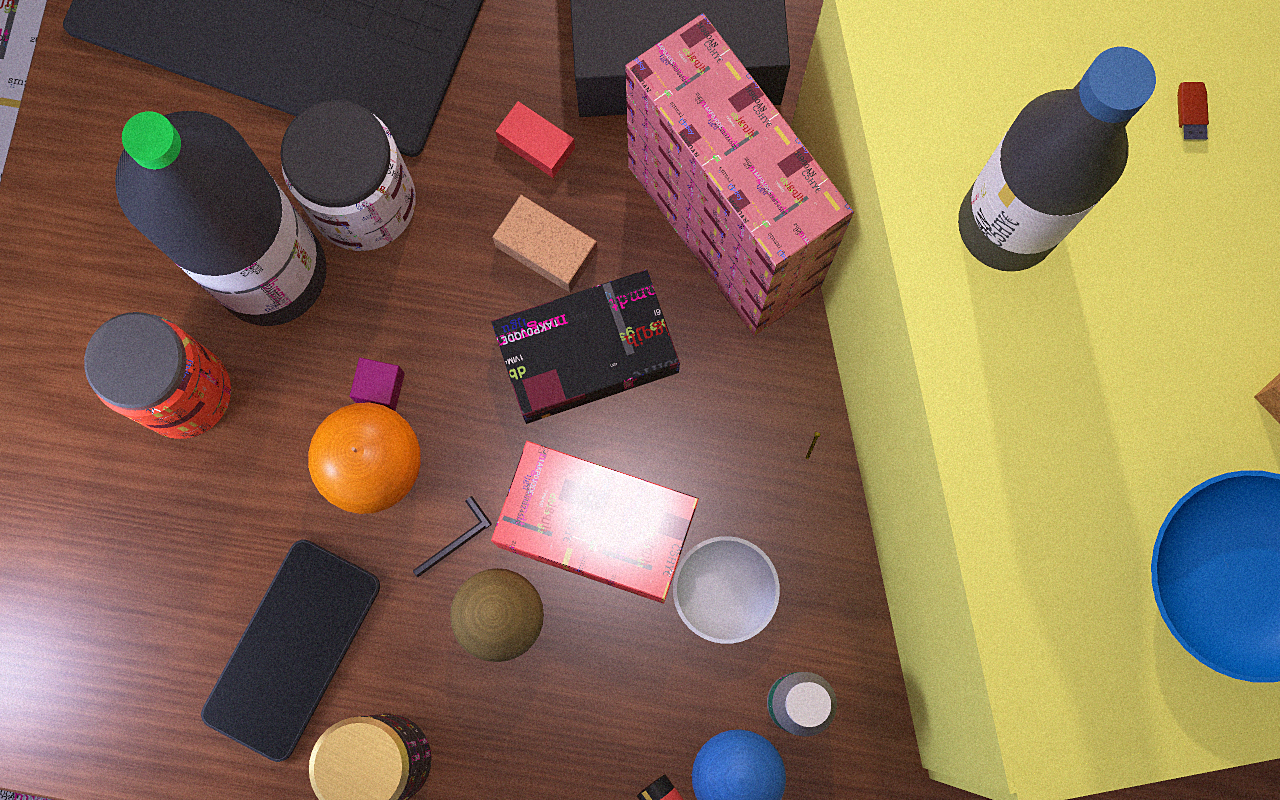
**Question:** How far does the ball at (x=496, y=615) lie from the point of view of this shot?
**Answer:** 1138 millimeters

**Question:** Figure out whether the jar at (x=157, y=375) or the spot at pixel (x=1120, y=729) is nearer the camera.
**Answer:** The spot at pixel (x=1120, y=729)

**Question:** Say how far the can at (x=370, y=759) is from the bottle at (x=219, y=215).
**Answer:** 365 millimeters

**Question:** Is the spot at pixel (x=222, y=720) farther from the camera than the bottle at (x=219, y=215), or is it the other way around?
**Answer:** The spot at pixel (x=222, y=720)

**Question:** Depth to the can at (x=370, y=759), please.
**Answer:** 1067 millimeters

**Question:** In this picture, how far from the camera is the spot at pixel (x=305, y=616)?
**Answer:** 1197 millimeters

**Question:** Find the depth of the spot at pixel (x=562, y=565).
**Answer:** 1156 millimeters

